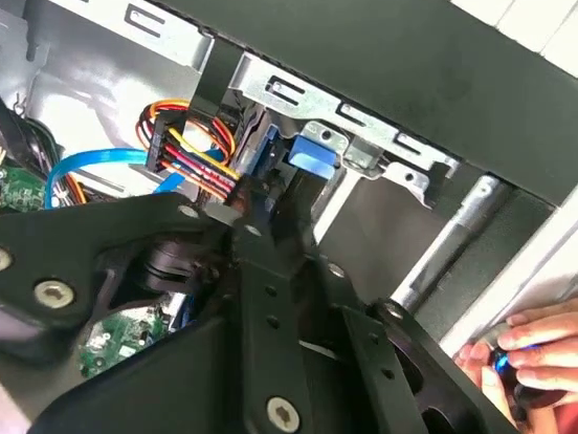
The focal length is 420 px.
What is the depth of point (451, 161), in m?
0.143
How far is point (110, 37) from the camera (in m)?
0.278
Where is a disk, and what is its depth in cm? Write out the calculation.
Pixel: (312, 157)
Edge pixels: (291, 148), (335, 166)
Apparent size = sqrt((335 - 291)**2 + (166 - 148)**2) = 48 px
Actual size ~ 1.7 cm
Depth = focal length * actual size / apparent size = 420 * 1.7 / 48 = 14.9 cm
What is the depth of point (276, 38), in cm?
12.2
